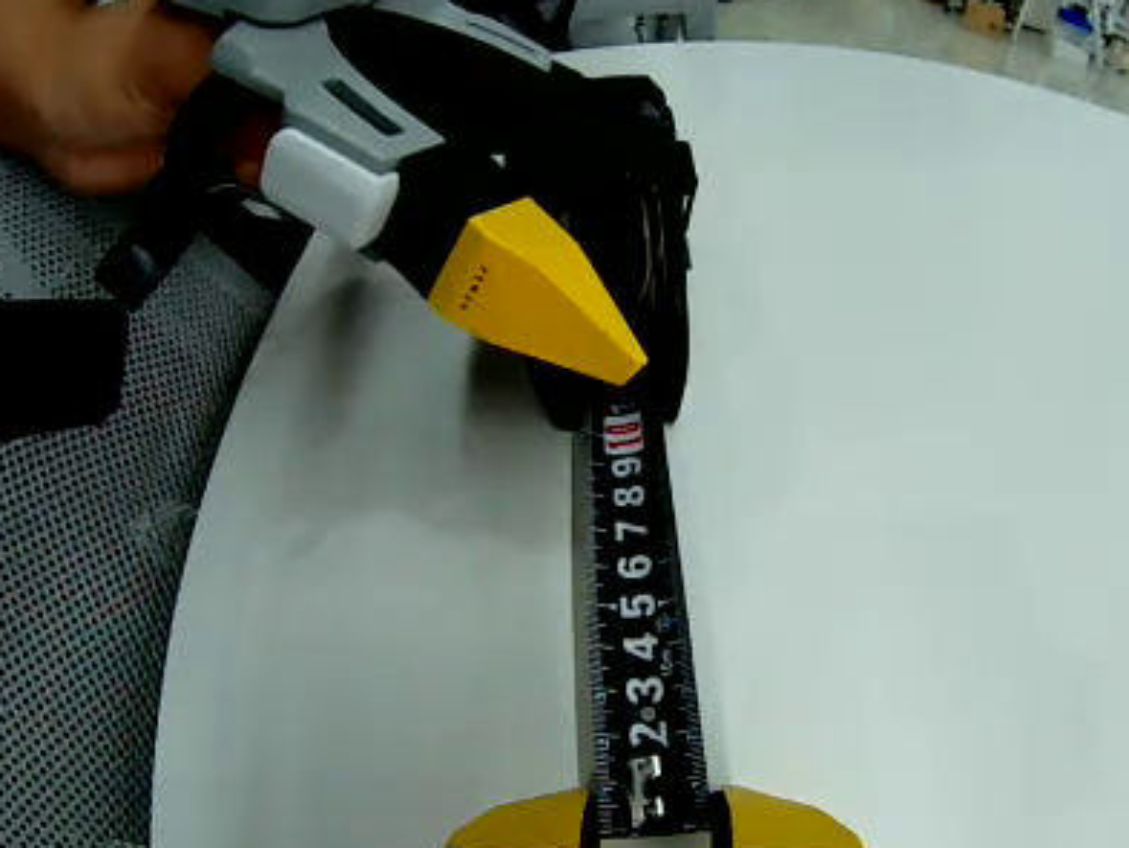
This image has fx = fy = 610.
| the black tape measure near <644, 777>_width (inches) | 0.9 |
